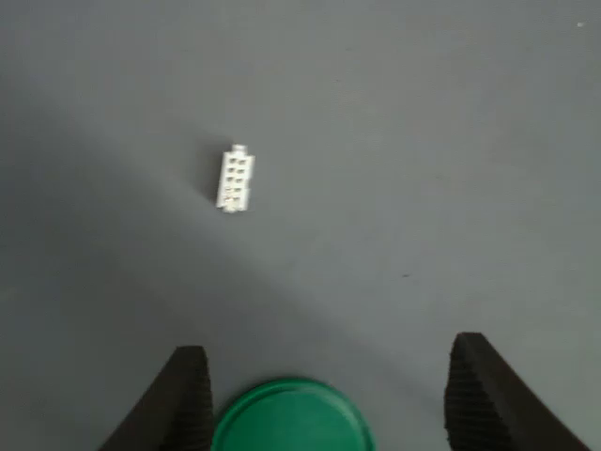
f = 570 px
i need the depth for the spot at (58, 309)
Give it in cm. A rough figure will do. 27 cm
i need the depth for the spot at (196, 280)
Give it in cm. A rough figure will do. 28 cm
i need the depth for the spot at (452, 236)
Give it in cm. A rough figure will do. 29 cm
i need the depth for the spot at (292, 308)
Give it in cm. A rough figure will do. 29 cm
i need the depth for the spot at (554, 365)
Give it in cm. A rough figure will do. 31 cm
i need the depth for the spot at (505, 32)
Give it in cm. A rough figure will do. 28 cm
